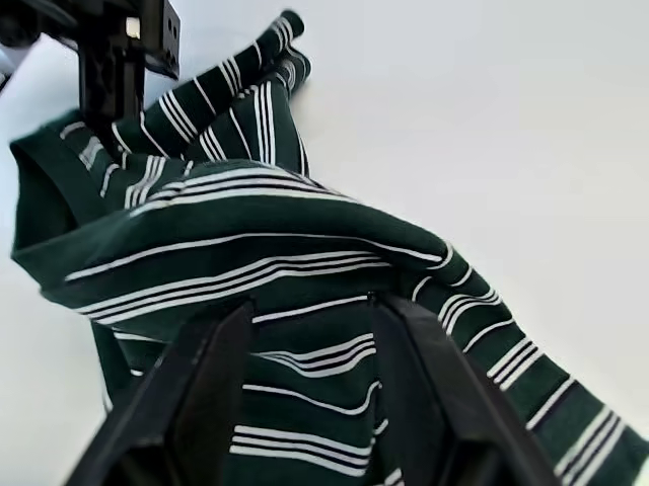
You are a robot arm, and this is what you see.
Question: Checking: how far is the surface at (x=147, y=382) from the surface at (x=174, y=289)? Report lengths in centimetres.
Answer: About 8.0 cm apart.

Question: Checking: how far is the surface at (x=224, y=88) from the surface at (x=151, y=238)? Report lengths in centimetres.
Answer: About 14.2 cm apart.

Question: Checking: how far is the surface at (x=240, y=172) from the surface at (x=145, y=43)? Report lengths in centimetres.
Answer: About 14.1 cm apart.

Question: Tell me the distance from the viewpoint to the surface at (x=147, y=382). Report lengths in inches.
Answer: That's 2.3 in.

